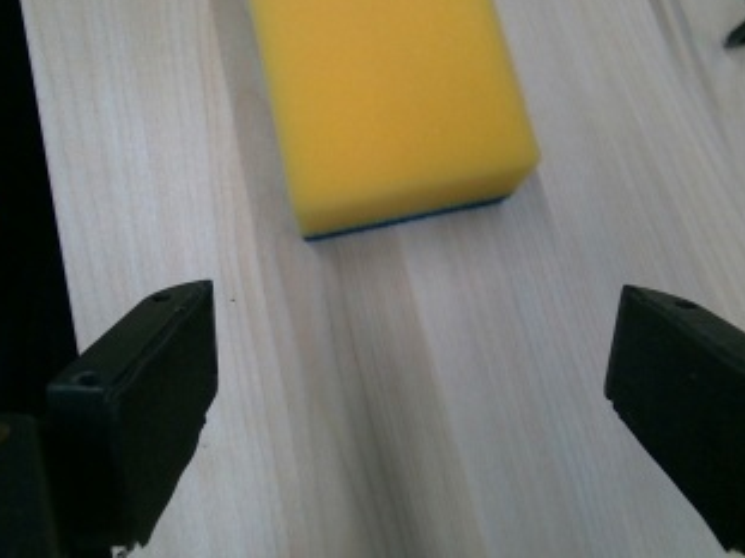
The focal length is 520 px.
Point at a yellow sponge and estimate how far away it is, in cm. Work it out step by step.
Pixel: (406, 132)
Opposite edges: (273, 112), (512, 63)
Apparent size = sqrt((512 - 273)**2 + (112 - 63)**2) = 244 px
Real size ~ 6.9 cm
Distance from the camera = focal length * real size / apparent size = 520 * 6.9 / 244 = 14.7 cm
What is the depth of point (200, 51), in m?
0.180
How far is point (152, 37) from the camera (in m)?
0.180
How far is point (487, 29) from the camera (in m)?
0.148
